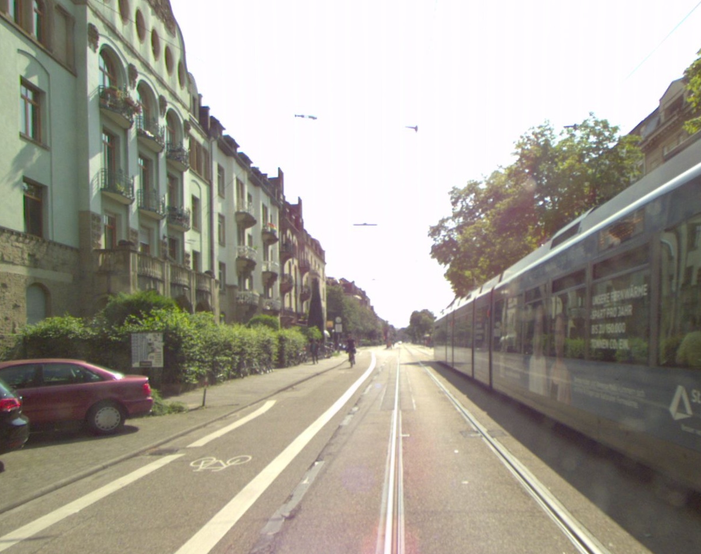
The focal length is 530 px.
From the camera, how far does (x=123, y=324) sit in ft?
58.5

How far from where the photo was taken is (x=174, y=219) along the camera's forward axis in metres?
31.2

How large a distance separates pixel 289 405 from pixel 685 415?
462 inches

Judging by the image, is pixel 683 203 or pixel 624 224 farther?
pixel 624 224

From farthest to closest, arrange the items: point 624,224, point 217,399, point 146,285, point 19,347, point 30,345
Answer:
point 146,285 > point 19,347 > point 30,345 > point 217,399 > point 624,224

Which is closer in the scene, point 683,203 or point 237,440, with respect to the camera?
point 683,203

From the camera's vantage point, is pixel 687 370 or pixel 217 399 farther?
pixel 217 399

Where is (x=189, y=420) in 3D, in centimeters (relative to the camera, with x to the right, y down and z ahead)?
(-362, 330, 1208)

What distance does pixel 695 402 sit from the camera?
3860 millimetres

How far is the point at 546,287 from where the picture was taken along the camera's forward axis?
8.45 metres

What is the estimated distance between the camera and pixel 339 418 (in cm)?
1166

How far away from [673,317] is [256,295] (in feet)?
129

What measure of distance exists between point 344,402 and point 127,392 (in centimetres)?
635

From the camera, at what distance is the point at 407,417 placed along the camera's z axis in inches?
447

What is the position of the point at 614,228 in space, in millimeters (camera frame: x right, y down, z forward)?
(3185, -568, 6295)

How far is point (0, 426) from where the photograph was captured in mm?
6987

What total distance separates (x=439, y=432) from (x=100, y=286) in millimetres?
17423

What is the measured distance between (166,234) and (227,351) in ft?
35.8

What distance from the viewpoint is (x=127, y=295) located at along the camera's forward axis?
2199 centimetres

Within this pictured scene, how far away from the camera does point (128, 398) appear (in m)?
9.97

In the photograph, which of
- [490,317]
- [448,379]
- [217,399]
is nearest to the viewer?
[490,317]

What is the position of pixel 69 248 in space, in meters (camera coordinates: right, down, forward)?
(-10.75, -0.97, 21.76)

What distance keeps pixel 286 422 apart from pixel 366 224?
25330 mm
